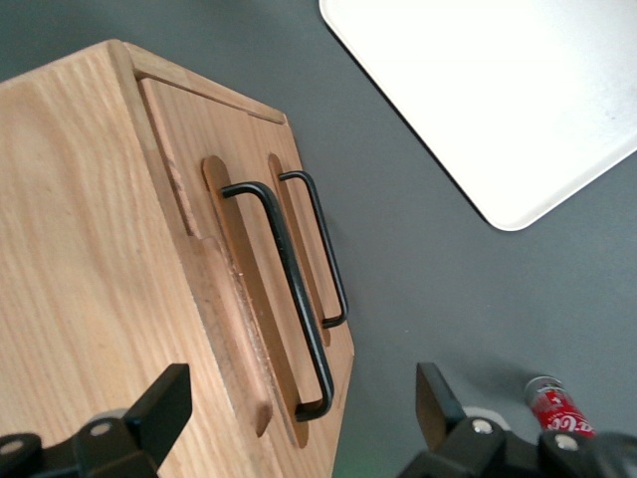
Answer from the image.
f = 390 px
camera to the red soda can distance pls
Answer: approximately 47.4 centimeters
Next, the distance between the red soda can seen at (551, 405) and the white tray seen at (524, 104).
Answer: approximately 37.2 centimeters
